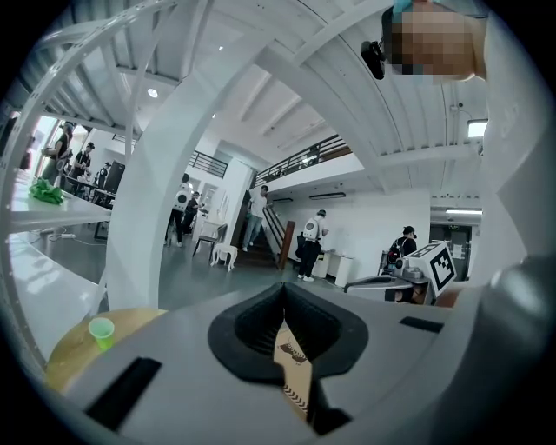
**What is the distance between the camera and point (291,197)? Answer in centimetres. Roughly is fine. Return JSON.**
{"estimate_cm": 511}

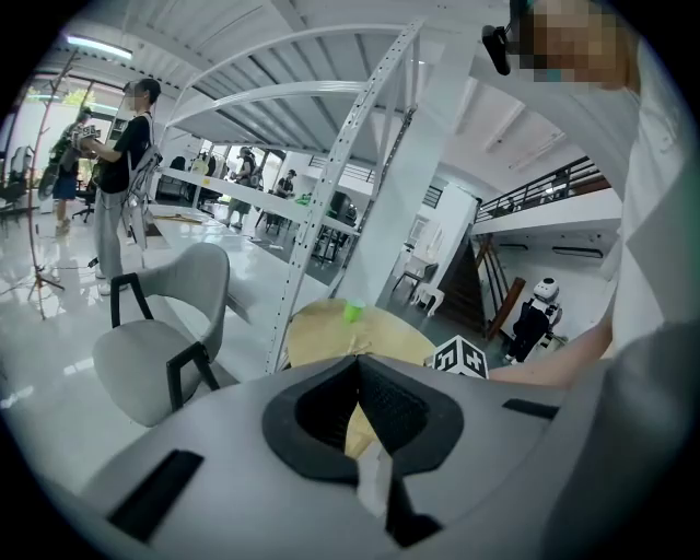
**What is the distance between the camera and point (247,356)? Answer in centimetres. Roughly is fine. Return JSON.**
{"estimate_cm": 78}

